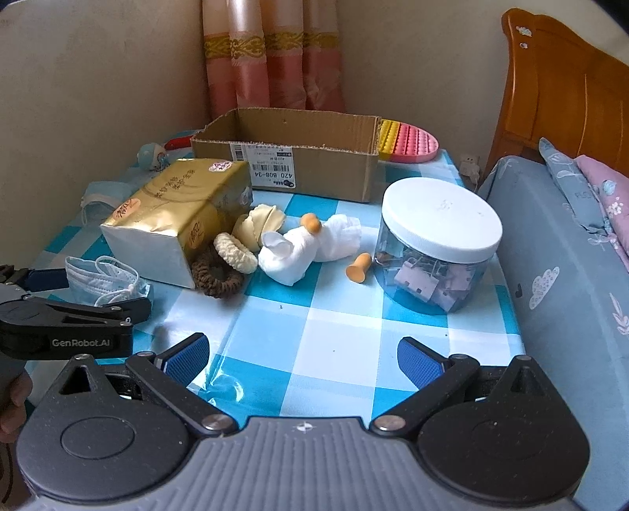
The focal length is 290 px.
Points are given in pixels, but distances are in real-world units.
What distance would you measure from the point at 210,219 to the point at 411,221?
6.32 inches

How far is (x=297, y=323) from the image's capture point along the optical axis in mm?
215

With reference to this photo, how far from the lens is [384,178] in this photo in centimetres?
38.1

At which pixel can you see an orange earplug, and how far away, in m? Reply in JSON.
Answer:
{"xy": [358, 267], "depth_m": 0.237}

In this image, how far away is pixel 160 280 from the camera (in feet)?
0.789

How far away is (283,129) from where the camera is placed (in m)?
0.411

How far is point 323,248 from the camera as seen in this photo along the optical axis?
245 millimetres

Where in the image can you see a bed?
(570,256)

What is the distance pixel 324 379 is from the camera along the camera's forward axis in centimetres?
18.2

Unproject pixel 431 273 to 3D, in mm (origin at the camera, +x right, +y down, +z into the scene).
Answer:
(90, 2, 196)

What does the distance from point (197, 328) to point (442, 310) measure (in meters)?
0.193

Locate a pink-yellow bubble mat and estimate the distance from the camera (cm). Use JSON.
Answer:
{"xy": [409, 142], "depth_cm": 46.4}

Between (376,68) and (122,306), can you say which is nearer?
(122,306)

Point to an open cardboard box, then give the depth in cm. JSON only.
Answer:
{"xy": [291, 157], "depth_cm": 30.8}

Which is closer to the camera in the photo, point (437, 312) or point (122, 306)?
point (122, 306)

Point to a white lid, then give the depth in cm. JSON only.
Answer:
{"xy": [440, 236], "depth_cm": 17.9}

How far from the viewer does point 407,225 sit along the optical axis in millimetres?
187

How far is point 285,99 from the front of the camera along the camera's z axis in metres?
0.623

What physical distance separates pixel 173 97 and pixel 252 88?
0.176 meters

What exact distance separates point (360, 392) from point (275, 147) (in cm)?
25.7

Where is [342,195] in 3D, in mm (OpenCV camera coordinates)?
(43, -86, 330)

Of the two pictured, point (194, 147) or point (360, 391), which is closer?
point (360, 391)
